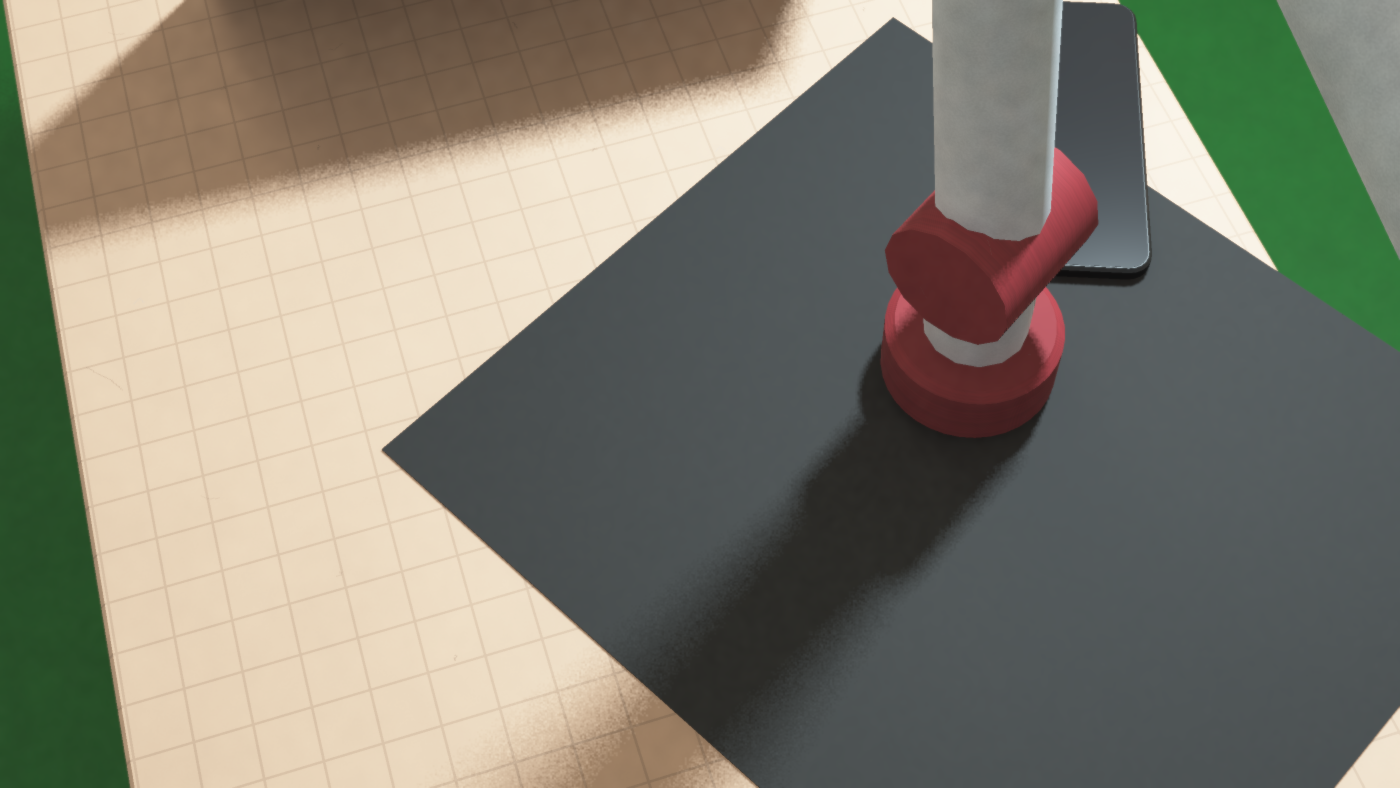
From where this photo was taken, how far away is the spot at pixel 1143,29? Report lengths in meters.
2.036 meters
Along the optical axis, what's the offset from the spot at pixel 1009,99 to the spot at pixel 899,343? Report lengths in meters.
0.137 meters
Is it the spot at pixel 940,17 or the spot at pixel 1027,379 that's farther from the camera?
The spot at pixel 1027,379
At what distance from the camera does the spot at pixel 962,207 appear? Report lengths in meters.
0.686 meters
